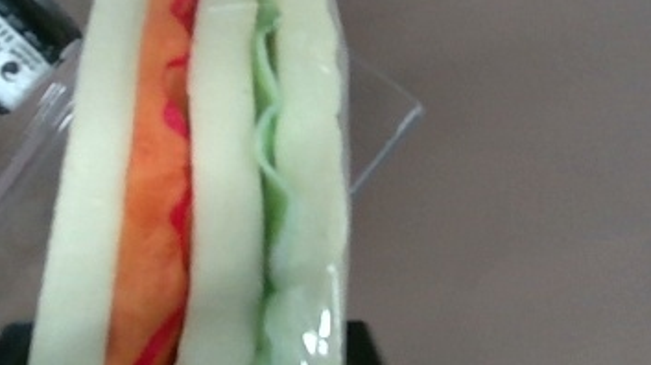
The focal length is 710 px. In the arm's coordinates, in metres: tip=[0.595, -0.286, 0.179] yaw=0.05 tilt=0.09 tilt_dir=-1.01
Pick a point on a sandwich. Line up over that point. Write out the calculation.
Sandwich: at (194, 231)
Going straight down, the gripper lands at: (192, 344)
Offset right in the image ~ 0.003 m
Offset up in the image ~ 0.036 m
Image right, in the arm's axes = (cos(yaw), sin(yaw)) = (cos(0.05), sin(0.05)) = (0.999, 0.050)
Image up, in the arm's axes = (-sin(yaw), cos(yaw)) = (-0.050, 0.999)
Move = offset right * image right + offset up * image up = 0.003 * (0.999, 0.050) + 0.036 * (-0.050, 0.999) = (0.001, 0.036) m
New position = tip + move = (0.595, -0.286) + (0.001, 0.036) = (0.596, -0.250) m
Length of the move = sqrt(0.001**2 + 0.036**2) = 0.036 m
Lined up to begin with (within 0.02 m)? 0.036 >= 0.02, so no
